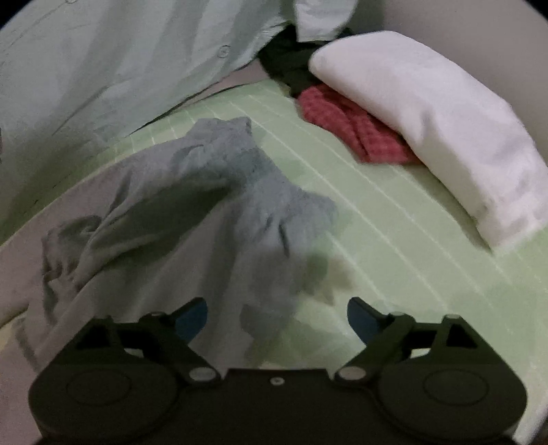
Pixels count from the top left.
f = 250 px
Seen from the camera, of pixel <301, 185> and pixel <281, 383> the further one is pixel <301, 185>.
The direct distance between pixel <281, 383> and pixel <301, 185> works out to 21.7 centimetres.
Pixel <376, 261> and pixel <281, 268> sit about 7.6 centimetres from each other.
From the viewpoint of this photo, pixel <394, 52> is 25.0 centimetres away.
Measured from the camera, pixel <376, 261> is 19.2 centimetres away.
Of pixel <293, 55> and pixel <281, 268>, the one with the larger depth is pixel <293, 55>.
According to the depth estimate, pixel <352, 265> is 19.3 centimetres from the camera.
